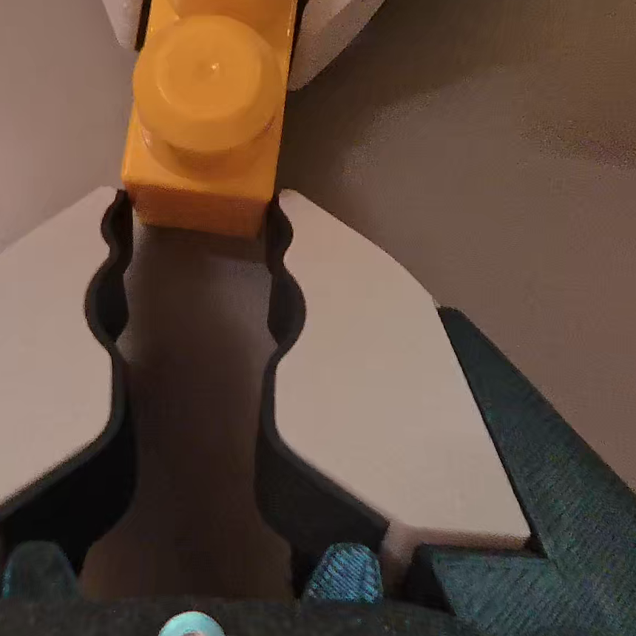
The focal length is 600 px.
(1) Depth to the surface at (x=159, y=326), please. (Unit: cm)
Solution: About 14.9 cm from the camera.
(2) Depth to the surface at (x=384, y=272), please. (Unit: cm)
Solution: About 10.4 cm from the camera.
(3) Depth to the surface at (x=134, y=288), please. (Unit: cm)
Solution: About 14.8 cm from the camera.
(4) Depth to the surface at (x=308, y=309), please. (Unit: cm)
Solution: About 9.4 cm from the camera.
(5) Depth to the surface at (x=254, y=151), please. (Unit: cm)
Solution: About 11.3 cm from the camera.
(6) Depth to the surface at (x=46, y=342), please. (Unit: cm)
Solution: About 8.0 cm from the camera.
